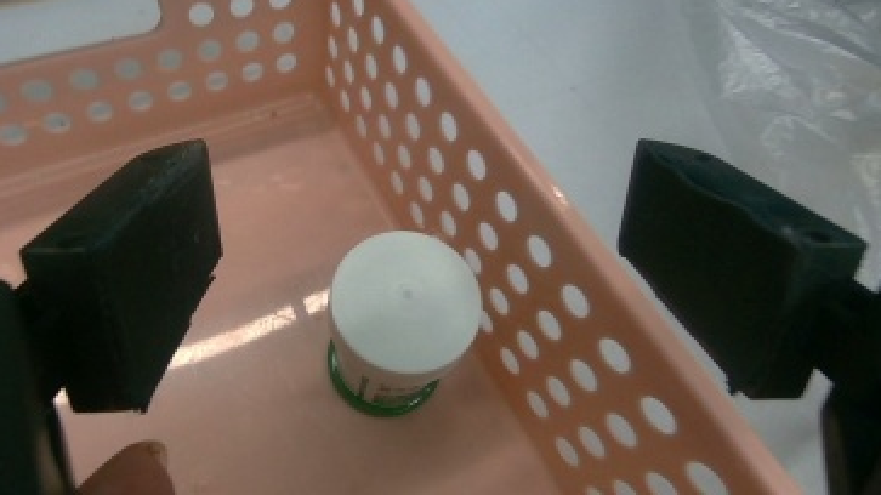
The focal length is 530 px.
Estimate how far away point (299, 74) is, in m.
0.23
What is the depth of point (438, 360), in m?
0.13
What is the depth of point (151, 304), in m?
0.08
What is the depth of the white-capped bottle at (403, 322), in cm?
13.6
